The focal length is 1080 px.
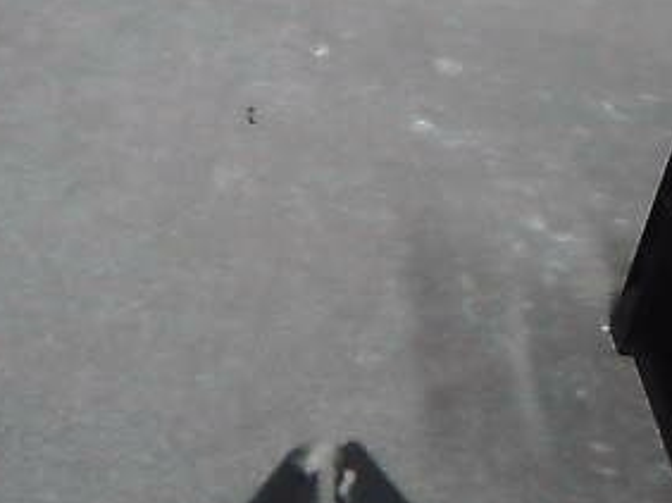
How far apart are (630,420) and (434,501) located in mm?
75

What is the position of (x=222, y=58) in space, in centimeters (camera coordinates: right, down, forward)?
(-5.4, -9.2, 51.4)

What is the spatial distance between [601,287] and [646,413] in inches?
2.62

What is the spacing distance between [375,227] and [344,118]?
91 millimetres

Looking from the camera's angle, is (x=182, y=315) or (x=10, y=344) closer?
(x=10, y=344)

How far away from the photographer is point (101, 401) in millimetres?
306

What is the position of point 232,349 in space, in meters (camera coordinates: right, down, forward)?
(-0.032, 0.030, 0.334)

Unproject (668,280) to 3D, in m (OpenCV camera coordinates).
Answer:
(0.102, 0.009, 0.332)

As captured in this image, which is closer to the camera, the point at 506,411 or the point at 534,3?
the point at 506,411

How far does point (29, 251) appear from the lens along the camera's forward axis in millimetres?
362

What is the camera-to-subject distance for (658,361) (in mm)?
334

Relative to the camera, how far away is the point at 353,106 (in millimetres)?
489

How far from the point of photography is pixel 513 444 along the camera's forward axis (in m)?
0.315

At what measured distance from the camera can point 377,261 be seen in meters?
0.386

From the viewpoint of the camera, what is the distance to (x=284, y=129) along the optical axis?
1.509ft

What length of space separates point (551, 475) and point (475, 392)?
37mm

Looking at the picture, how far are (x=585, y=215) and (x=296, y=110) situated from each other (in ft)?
0.439

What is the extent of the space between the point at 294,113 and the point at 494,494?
22.6 cm

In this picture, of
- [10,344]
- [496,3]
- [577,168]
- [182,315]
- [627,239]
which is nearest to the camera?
[10,344]

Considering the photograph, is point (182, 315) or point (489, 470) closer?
point (489, 470)

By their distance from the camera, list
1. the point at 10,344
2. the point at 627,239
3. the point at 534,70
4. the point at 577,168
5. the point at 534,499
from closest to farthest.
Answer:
the point at 534,499, the point at 10,344, the point at 627,239, the point at 577,168, the point at 534,70

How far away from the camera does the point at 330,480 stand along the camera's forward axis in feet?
0.365

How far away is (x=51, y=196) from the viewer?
39.2 centimetres
